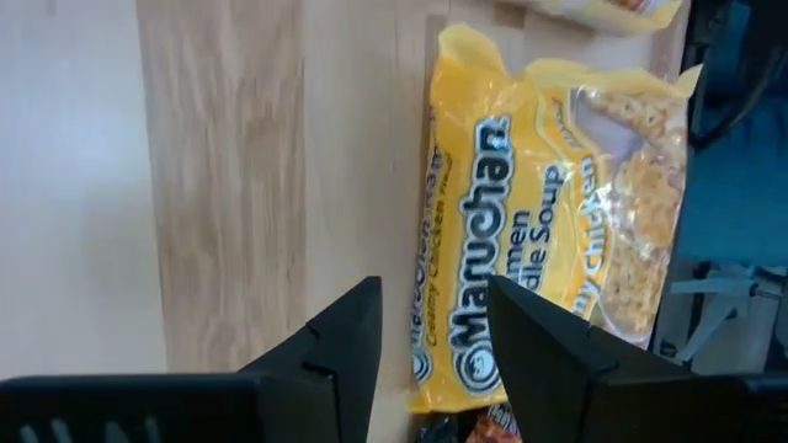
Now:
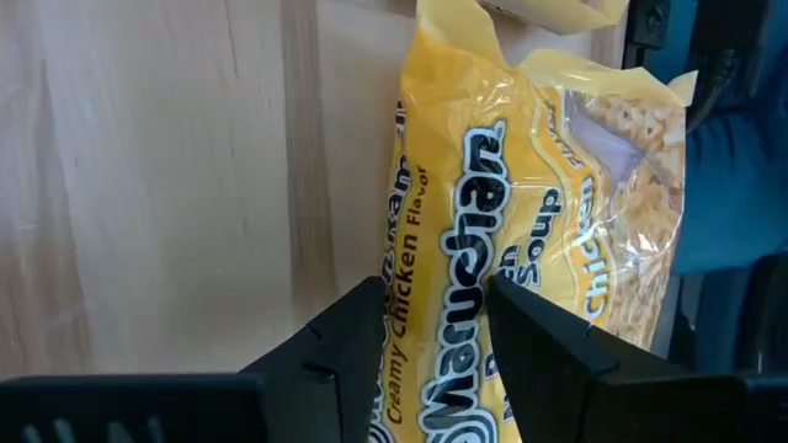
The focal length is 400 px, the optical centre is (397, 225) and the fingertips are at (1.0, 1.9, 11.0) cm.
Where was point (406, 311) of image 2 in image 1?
[438, 258]
